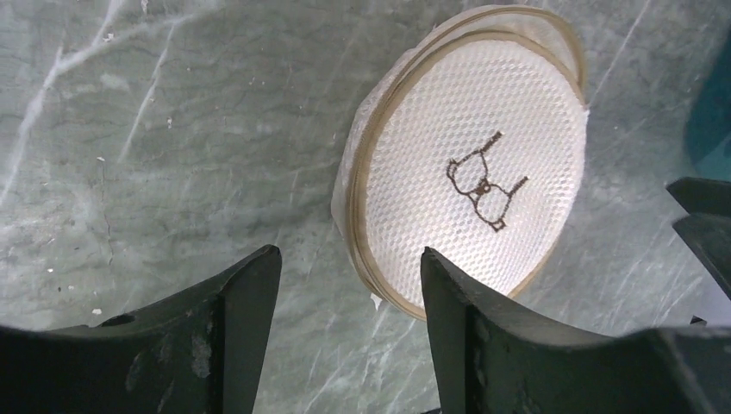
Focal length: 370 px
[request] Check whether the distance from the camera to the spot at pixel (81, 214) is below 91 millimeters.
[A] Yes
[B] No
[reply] B
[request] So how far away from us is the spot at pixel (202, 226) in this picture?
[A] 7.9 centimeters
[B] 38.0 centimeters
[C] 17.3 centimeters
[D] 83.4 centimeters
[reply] C
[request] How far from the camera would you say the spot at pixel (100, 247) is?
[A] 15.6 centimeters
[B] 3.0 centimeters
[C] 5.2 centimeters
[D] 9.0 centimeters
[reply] A
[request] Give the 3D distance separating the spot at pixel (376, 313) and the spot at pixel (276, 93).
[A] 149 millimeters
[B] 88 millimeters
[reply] A
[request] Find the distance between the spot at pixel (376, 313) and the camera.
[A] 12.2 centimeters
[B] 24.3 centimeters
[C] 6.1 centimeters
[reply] B
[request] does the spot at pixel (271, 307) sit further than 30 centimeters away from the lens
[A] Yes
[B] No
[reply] B
